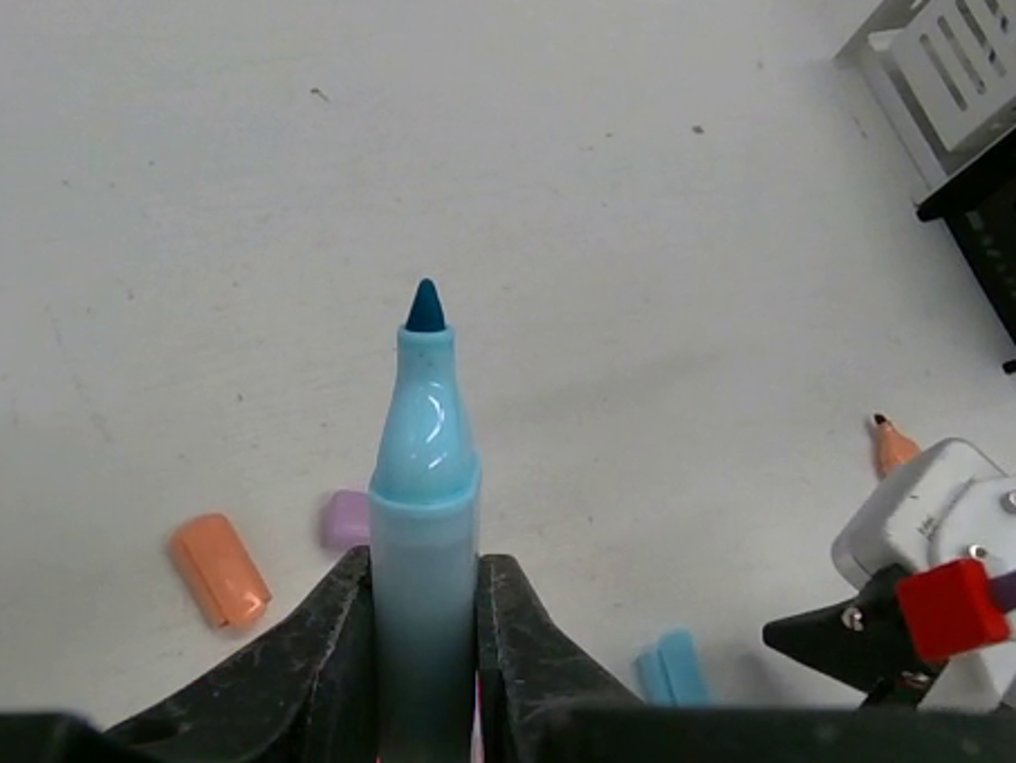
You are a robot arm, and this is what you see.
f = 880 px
1. How much jaw opening does the orange cap located at [209, 555] require, in centimeters? Answer in JSON.
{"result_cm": 2.4}
2. I want to know how far the orange-tipped marker located at [893, 436] is from the blue marker located at [425, 481]. I need it in centimeters. Answer in JSON.
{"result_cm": 39.0}
3. How far is the purple cap located at [344, 515] located from the orange cap located at [209, 555], in centimeters? Answer in JSON.
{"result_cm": 5.3}
4. How long is the orange cap located at [209, 555] from one end to the other, in centimeters? Answer in JSON.
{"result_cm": 4.4}
